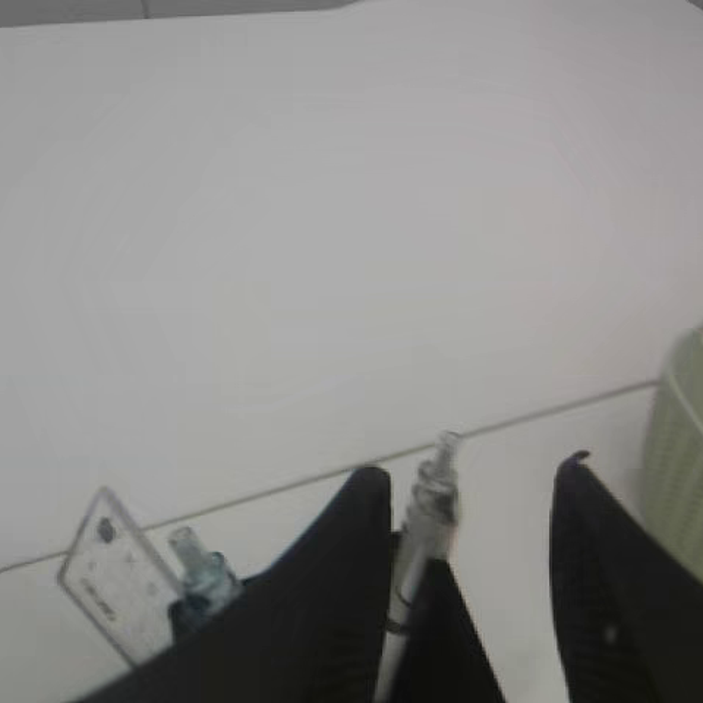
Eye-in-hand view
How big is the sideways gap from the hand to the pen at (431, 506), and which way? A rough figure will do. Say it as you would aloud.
left: one centimetre
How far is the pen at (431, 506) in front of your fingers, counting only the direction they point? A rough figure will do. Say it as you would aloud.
five centimetres
